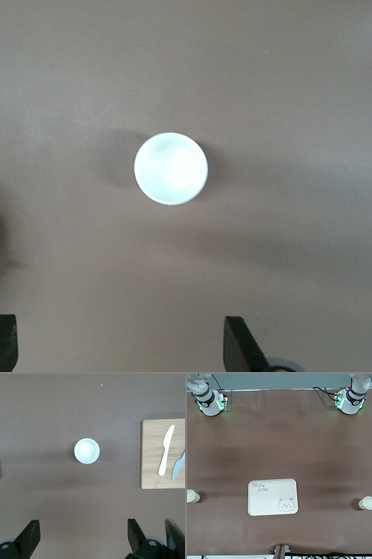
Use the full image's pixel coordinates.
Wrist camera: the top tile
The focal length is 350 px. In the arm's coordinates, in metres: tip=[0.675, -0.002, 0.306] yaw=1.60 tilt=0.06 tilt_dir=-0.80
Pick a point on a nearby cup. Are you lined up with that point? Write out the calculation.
Nearby cup: at (171, 168)
Spot straight below the gripper: (145, 218)
Gap right in the image ~ 0.033 m
Gap up in the image ~ 0.068 m
Image right, in the arm's axes = (cos(yaw), sin(yaw)) = (cos(1.60), sin(1.60)) = (-0.029, 1.000)
Image up, in the arm's axes = (-sin(yaw), cos(yaw)) = (-1.000, -0.029)
Move = gap right * image right + gap up * image up = 0.033 * (-0.029, 1.000) + 0.068 * (-1.000, -0.029) = (-0.069, 0.031) m
Target = tip + move = (0.675, -0.002) + (-0.069, 0.031) = (0.606, 0.029) m
Length of the move = sqrt((-0.069)**2 + 0.031**2) = 0.076 m
Lined up (within 0.02 m)? 0.076 >= 0.02, so no
